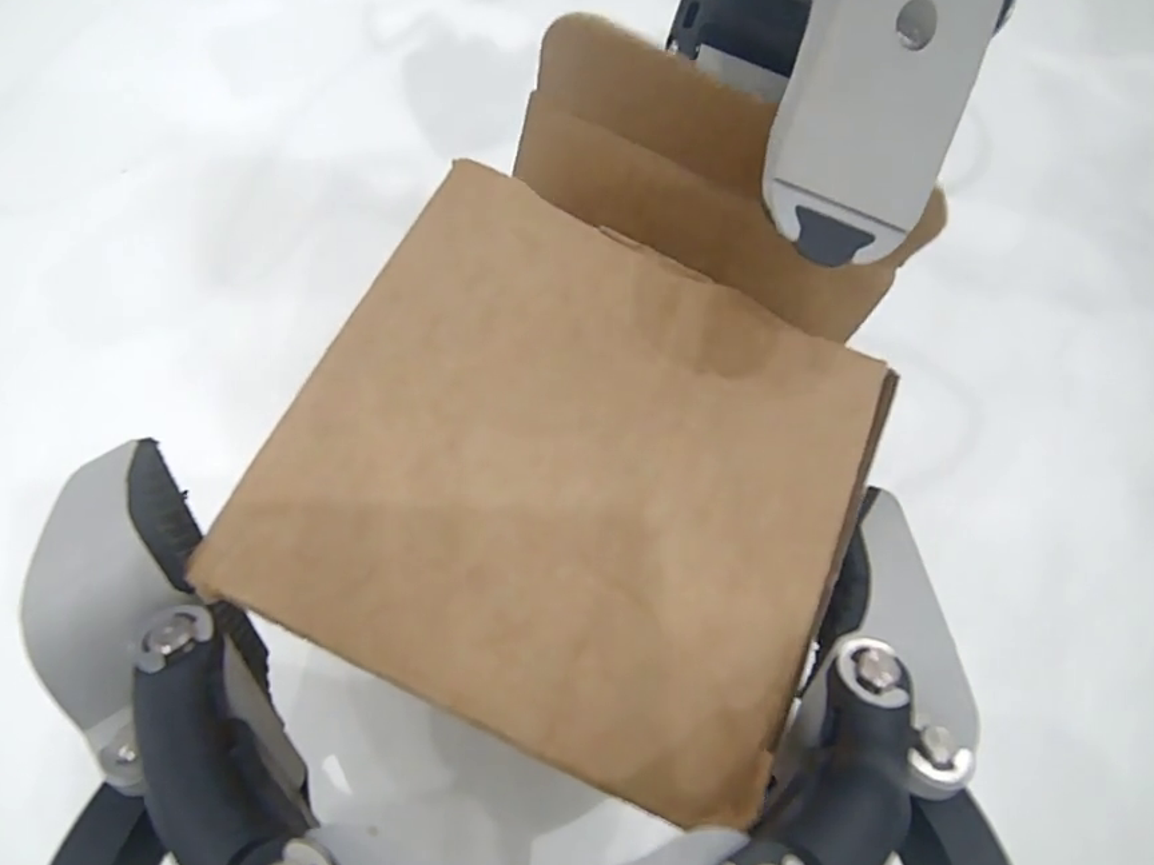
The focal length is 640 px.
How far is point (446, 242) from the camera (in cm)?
10.5
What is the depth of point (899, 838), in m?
0.069
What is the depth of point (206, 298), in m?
0.183
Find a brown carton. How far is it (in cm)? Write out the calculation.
Pixel: (562, 486)
Endpoints: (459, 716), (759, 106)
Apparent size = √((759 − 459)² + (716 − 106)²) = 680 px
True size ≈ 9.6 cm
Distance = focal length × true size / apparent size = 640 × 9.6 / 680 = 9.0 cm
